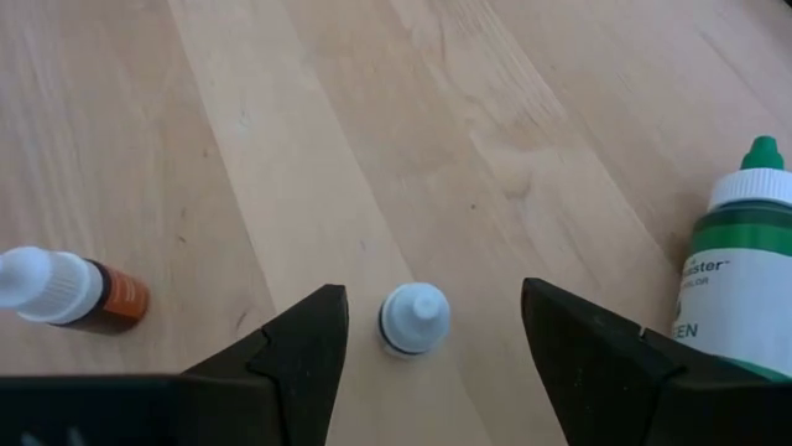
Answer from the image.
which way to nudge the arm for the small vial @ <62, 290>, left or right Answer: Left.
